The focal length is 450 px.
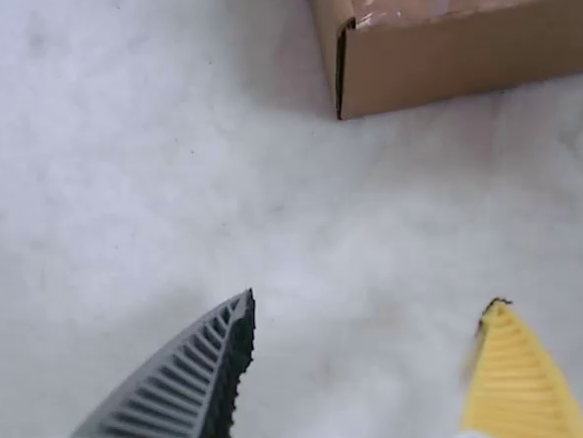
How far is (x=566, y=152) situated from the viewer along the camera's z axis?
157 mm

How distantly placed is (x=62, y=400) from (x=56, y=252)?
0.051 m

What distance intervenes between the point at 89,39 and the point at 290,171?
4.08 inches

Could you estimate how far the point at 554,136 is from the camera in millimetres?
159

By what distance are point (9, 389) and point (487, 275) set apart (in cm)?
16.3

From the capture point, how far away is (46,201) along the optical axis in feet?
0.547

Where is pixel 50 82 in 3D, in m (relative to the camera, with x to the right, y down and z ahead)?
(-0.097, -0.055, 0.181)

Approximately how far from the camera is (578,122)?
159mm

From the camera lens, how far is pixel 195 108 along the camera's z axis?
172mm

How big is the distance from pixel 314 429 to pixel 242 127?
0.107m

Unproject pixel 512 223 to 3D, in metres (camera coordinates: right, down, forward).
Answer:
(0.074, 0.002, 0.151)

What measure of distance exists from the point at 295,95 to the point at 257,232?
0.180 feet

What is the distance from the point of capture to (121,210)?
16.3 cm

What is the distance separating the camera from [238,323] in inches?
4.45

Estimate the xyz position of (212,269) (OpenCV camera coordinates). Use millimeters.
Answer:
(-27, 17, 154)

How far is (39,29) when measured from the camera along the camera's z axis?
0.189 metres

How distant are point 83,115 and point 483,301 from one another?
0.528ft

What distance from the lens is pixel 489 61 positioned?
146mm

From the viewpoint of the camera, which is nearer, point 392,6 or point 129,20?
point 392,6

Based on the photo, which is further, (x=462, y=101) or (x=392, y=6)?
(x=462, y=101)

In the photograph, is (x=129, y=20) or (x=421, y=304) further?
(x=129, y=20)
